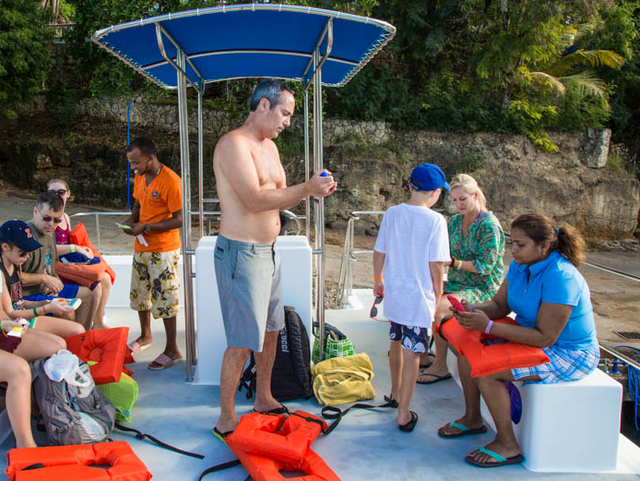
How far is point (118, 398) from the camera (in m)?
3.50
